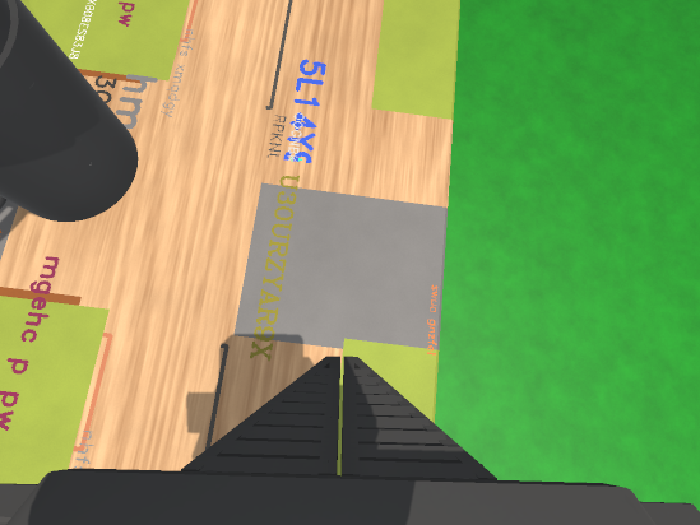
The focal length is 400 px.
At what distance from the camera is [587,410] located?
0.88m

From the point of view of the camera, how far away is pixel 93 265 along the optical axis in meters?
0.25

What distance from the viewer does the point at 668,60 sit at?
1.13m

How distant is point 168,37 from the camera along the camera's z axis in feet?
0.97

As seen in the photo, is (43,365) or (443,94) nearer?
(43,365)

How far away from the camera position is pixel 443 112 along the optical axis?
0.967 ft

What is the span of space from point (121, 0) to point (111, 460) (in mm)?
319

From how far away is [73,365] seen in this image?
235 mm

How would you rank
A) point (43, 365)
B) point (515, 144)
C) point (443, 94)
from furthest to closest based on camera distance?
point (515, 144) > point (443, 94) > point (43, 365)

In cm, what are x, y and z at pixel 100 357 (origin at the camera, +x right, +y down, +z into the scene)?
(-14.9, 5.7, 23.7)

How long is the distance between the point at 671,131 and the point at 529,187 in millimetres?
432

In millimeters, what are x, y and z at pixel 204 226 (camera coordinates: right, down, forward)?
(-95, -24, 262)

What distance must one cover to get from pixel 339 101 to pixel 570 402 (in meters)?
0.87

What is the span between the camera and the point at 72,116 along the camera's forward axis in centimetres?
20.1

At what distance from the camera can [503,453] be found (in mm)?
846

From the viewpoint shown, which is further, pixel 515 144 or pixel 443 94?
pixel 515 144

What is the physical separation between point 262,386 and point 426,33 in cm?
28.2
